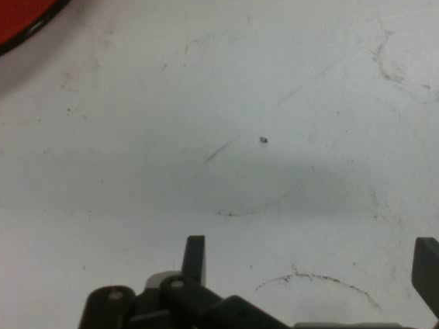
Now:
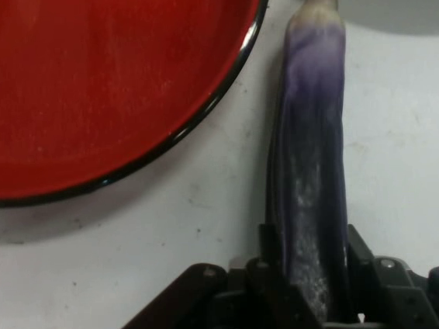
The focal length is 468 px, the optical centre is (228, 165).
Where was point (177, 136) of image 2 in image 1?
[34, 24]
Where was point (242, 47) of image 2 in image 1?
out of view
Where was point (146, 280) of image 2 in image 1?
[22, 148]
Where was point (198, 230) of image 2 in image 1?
[65, 108]
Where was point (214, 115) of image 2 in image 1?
[81, 14]
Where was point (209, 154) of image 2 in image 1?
[76, 46]
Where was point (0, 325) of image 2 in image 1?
out of view
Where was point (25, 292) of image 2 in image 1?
out of view
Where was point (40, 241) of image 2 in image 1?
out of view
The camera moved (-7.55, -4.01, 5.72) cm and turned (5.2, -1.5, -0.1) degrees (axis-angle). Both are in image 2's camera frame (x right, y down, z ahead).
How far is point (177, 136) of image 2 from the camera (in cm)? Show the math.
In image 1: (34, 24)
Lens distortion: small
With the camera's turn undone = (34, 24) rotated by (-5.2, 1.5, 0.1) degrees = (53, 70)
Disparity in x = 53 - 177 = -124 px
Pixels from centre = 53 - 228 = -175 px
Depth = (focal length * move right - pixels from centre * move ahead) / disparity = (468 * (-7.55) - (-175) * 5.72) / (-124) = (-3533.4 - (-1001)) / (-124) = -2532.4 / (-124) = 20.4 cm
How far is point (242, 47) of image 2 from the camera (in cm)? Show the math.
In image 1: out of view, so can't triangulate
Estimated depth ≈ 21.4 cm
